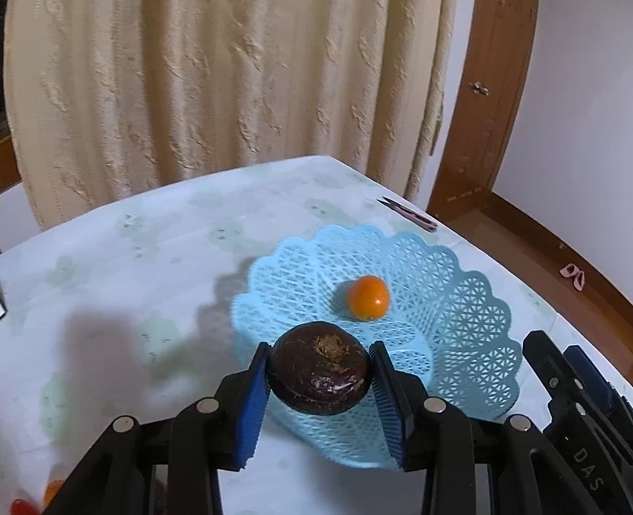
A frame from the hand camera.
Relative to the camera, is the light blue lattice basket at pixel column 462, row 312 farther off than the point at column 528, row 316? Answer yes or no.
no
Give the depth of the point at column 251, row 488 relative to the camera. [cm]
14.3 cm
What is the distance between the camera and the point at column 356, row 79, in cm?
70.8 cm
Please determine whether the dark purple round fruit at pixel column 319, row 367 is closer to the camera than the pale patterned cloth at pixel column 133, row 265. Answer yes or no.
yes
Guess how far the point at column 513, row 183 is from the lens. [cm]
193.0 cm
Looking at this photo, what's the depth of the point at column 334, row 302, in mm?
266 mm
